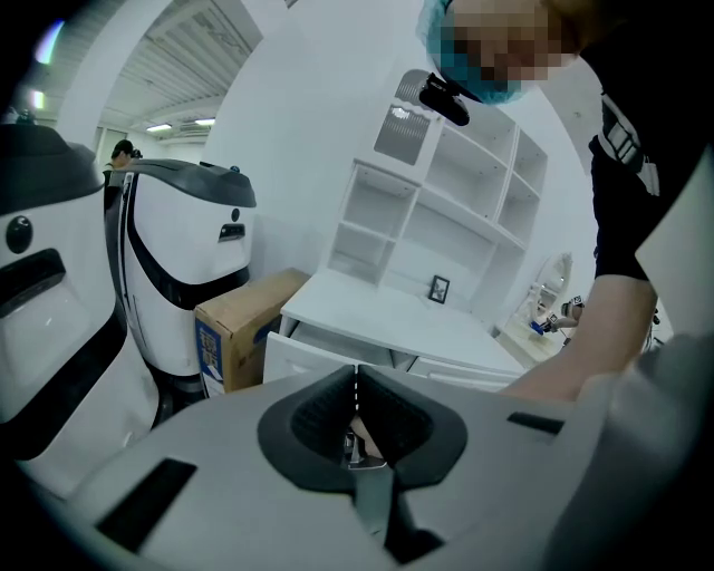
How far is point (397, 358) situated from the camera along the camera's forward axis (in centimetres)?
55.3

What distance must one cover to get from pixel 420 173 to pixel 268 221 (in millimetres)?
910

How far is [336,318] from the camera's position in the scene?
476 mm

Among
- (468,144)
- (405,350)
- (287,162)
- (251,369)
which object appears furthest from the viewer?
(287,162)

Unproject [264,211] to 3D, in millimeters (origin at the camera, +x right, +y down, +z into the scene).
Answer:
(-589, -467, 954)

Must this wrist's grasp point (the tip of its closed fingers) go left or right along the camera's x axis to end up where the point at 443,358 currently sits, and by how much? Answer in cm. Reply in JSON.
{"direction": "right", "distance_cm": 26.0}

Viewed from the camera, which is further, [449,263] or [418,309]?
[449,263]

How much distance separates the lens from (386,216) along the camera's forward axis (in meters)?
0.937

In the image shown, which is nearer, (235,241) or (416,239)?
(235,241)

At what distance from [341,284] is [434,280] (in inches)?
25.63

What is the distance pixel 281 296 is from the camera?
2.129 feet

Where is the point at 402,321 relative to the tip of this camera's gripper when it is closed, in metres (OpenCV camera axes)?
(0.160, 0.088, 0.498)

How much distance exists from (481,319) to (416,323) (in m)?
0.677

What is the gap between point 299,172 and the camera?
0.883 metres

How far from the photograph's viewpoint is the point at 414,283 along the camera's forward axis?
104.6cm

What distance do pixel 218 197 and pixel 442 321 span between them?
3.492 ft

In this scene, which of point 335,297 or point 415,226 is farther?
point 415,226

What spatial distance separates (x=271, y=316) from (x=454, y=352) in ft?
2.165

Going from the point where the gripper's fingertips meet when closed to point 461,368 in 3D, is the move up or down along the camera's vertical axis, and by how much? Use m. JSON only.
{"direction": "down", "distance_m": 0.225}

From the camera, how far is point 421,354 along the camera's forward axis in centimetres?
45.8

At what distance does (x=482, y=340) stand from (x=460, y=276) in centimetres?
48.8

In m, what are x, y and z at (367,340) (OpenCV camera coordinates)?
(0.029, 0.154, 0.443)

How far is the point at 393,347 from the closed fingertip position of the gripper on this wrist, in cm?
37.4

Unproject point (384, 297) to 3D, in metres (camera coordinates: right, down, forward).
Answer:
(0.130, 0.063, 0.793)

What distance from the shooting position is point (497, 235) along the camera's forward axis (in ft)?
2.571

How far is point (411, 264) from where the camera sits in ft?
3.367

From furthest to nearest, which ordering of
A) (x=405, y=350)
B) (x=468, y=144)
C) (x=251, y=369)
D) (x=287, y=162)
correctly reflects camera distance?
(x=287, y=162) → (x=468, y=144) → (x=251, y=369) → (x=405, y=350)
